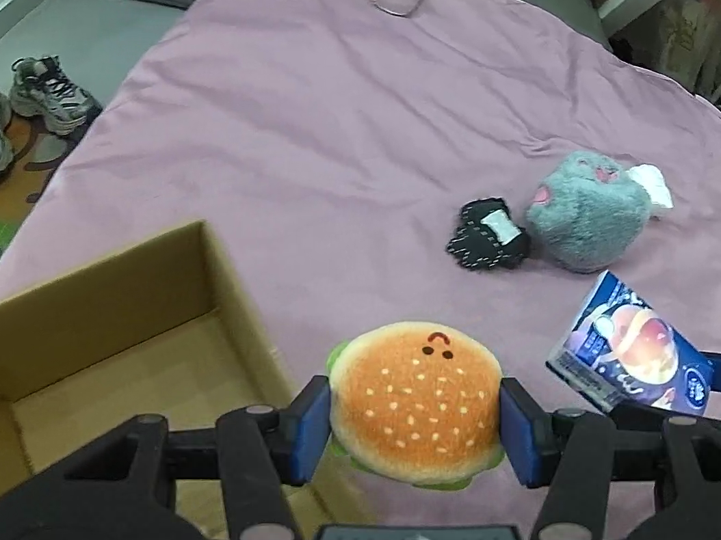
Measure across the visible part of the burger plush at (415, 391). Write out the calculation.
True span ≈ 4.7 cm
Edge pixels: (414, 322), (417, 486)
Span in the image = sqrt((417 - 414)^2 + (486 - 322)^2) = 164 px
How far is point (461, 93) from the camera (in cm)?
44.4
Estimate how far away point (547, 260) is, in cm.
37.4
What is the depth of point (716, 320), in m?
0.379
